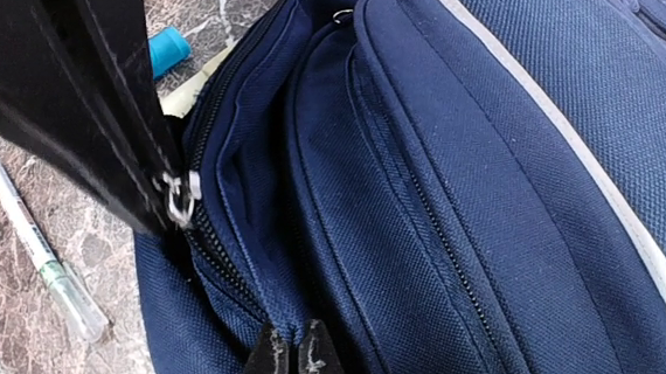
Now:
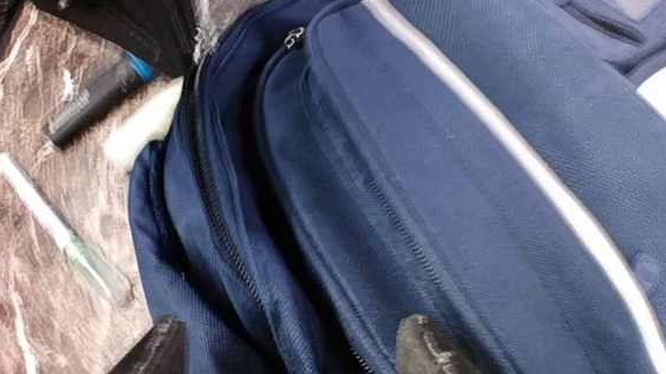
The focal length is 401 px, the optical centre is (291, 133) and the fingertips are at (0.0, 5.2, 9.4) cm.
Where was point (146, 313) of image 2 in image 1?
[123, 354]
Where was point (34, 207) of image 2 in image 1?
[15, 221]
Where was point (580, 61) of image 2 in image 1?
[656, 73]
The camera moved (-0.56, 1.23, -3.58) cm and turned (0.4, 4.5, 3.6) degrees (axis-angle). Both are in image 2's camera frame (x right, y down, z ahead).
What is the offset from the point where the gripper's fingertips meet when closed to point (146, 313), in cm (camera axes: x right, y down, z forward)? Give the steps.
In image 1: (123, 354)
Lens distortion: too large to triangulate
Depth by eye ≈ 16.9 cm
Right of the camera ≈ -6.9 cm
Down from the camera ≈ 8.6 cm
From the fingertips = (right, down, depth) - fingertips = (-6.9, 8.6, 16.9) - (0.0, 5.2, 9.4) = (-6.9, 3.4, 7.5) cm
Is that point where the fingertips would close? no
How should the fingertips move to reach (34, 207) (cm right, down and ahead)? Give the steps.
In image 1: (15, 221)
Lens distortion: too large to triangulate
Depth by eye ≈ 19.2 cm
Right of the camera ≈ -14.6 cm
Down from the camera ≈ 4.2 cm
From the fingertips = (right, down, depth) - fingertips = (-14.6, 4.2, 19.2) - (0.0, 5.2, 9.4) = (-14.6, -1.0, 9.8) cm
Is that point where the fingertips would close? no
